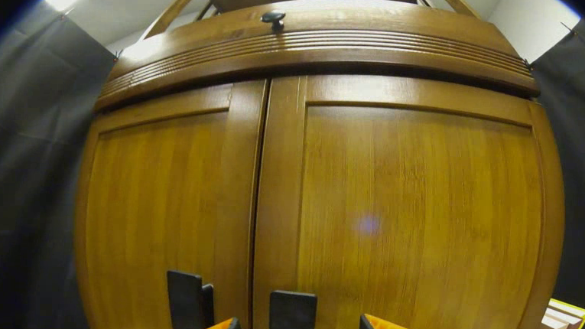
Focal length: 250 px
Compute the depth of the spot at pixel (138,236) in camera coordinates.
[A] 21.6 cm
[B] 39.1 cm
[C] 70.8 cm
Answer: A
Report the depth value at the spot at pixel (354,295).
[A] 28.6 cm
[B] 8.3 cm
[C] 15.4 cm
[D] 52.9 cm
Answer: C
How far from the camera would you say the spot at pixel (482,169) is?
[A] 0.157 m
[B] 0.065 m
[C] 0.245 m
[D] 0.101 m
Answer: A
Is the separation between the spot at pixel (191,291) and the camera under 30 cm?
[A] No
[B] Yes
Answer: B
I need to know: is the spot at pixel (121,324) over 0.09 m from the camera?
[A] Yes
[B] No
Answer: A
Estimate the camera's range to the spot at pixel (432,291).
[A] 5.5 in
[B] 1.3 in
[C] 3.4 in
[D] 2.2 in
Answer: A
